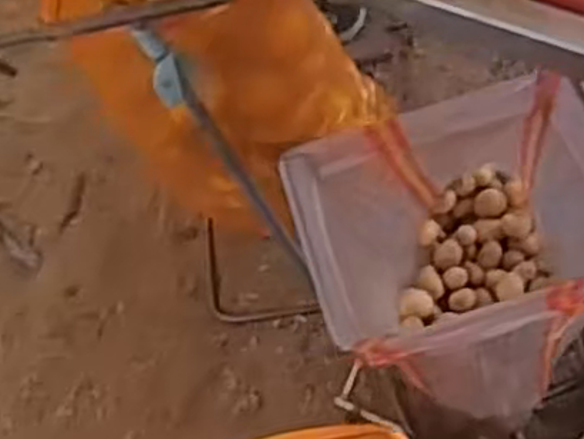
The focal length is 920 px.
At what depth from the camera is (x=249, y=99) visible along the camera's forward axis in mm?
1081

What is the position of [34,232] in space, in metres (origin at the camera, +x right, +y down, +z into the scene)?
(-0.392, 0.012, 1.598)

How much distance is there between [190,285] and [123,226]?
15.5cm

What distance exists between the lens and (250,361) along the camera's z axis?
1.439 metres

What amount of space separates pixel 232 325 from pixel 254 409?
130 mm

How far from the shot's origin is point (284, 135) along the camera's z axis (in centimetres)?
113.8

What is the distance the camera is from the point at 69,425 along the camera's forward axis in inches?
58.10

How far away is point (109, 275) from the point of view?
5.062ft

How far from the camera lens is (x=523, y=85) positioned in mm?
841

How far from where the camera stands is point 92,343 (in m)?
1.513

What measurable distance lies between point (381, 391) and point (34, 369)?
1.716 feet

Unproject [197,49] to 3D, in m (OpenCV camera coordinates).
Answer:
(-0.100, -0.190, 1.047)

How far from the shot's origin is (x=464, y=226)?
1.273 meters

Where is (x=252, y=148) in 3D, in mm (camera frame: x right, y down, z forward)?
(-43, -89, 1145)

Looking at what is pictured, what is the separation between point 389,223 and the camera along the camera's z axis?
1163 millimetres

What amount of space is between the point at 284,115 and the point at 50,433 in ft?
2.117
